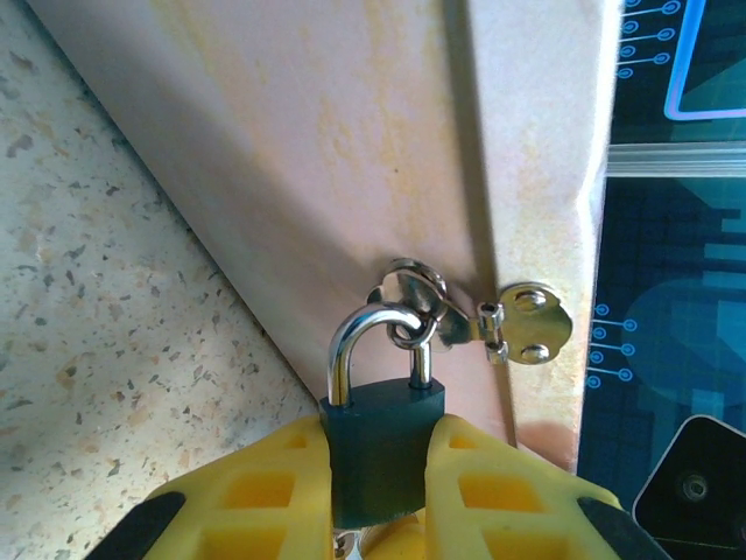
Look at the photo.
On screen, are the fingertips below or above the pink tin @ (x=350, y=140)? below
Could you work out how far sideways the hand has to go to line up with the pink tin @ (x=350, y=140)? 5 mm left
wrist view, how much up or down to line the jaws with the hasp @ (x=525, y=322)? 30 mm up
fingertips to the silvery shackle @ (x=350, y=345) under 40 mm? yes
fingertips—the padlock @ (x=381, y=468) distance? ~9 mm
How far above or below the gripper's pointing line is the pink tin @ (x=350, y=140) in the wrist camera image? 60 mm up
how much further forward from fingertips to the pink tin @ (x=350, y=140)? ~6 mm
